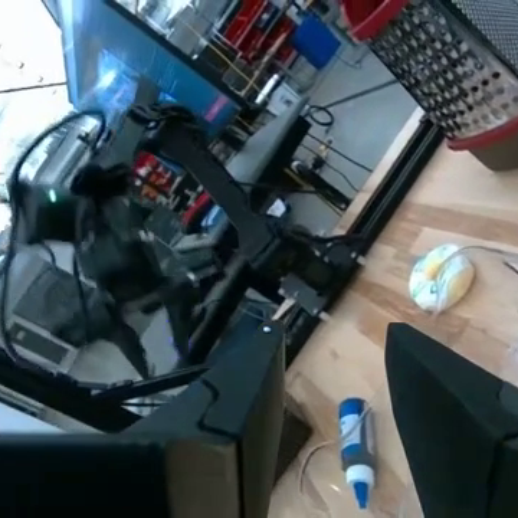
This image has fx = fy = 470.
The blue food-colour bottle @ <357, 441> relative to the end effector axis, up/down, as seen from the wrist camera? 0.296 m down
What's the approach distance from the fingertips to the blue food-colour bottle @ <357, 441>? 0.298 m
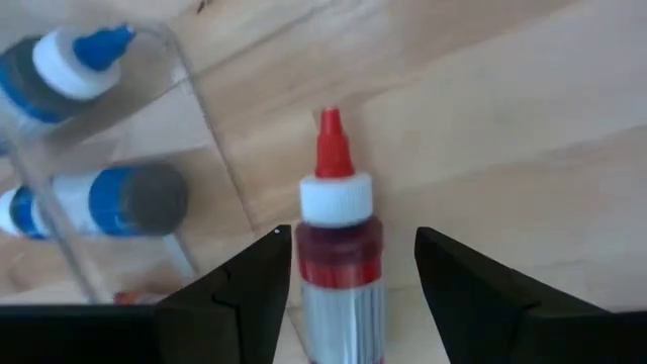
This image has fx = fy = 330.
The blue-capped bottle @ <59, 66> relative to the end effector axis, up/down, as seen from the wrist camera? 0.054 m up
What's the approach distance from the fingertips to the blue-capped bottle @ <59, 66>? 0.044 m
